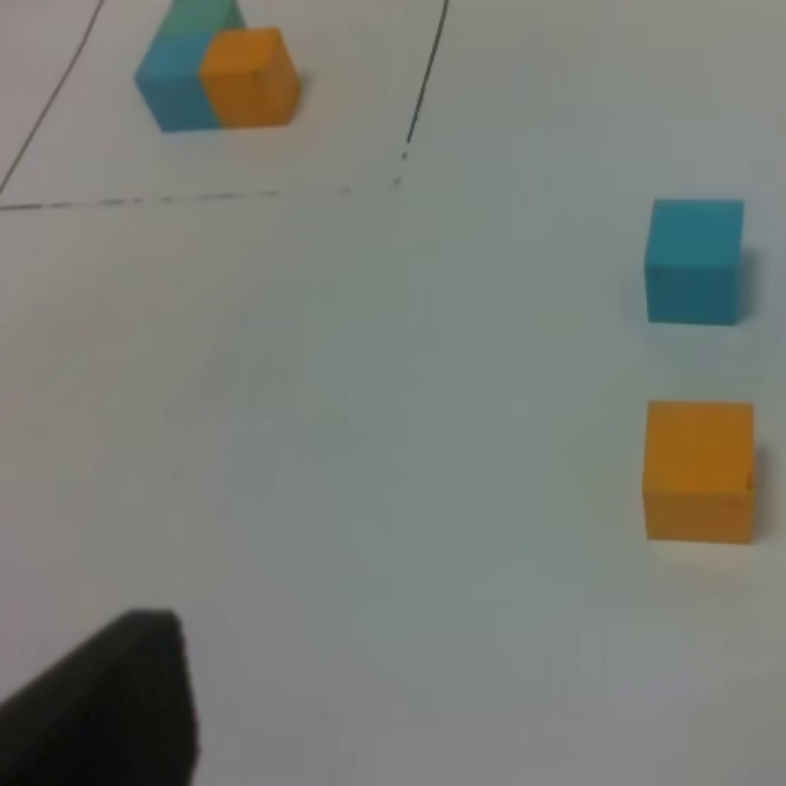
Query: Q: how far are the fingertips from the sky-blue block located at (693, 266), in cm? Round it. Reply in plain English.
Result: Measured at the fingertips, my distance to the sky-blue block located at (693, 266) is 31 cm.
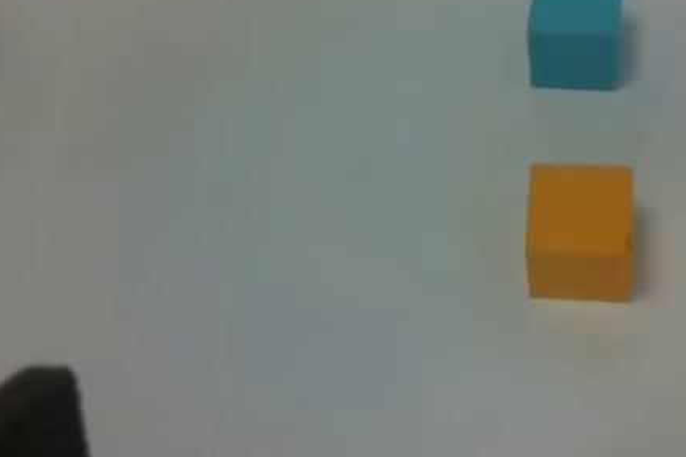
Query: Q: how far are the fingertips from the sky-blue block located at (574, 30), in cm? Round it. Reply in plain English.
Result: Measured at the fingertips, my distance to the sky-blue block located at (574, 30) is 31 cm.
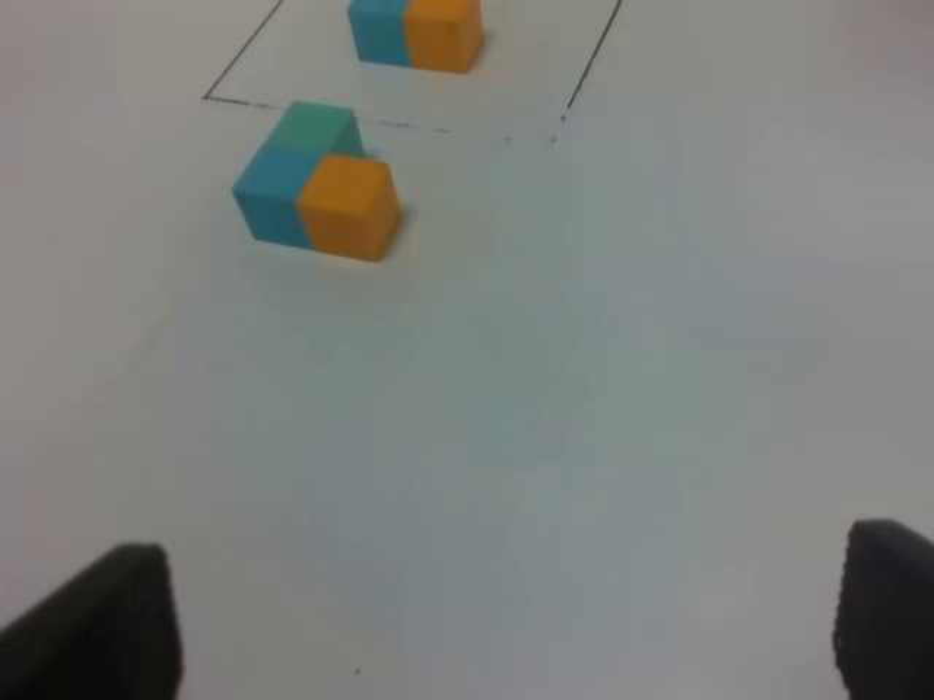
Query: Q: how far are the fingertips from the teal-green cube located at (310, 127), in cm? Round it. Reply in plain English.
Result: Measured at the fingertips, my distance to the teal-green cube located at (310, 127) is 41 cm.
